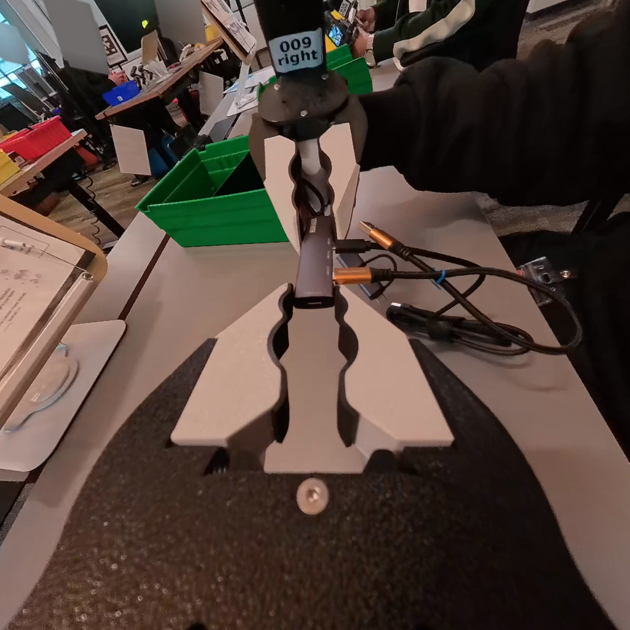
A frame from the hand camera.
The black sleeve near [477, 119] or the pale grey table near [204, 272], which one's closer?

The black sleeve.

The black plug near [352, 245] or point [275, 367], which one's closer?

Point [275, 367].

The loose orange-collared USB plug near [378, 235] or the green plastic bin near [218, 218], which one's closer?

The loose orange-collared USB plug.

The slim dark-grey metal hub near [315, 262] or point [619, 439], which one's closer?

The slim dark-grey metal hub near [315, 262].

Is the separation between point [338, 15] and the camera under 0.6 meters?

No.

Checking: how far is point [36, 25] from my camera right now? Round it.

4.39 meters.

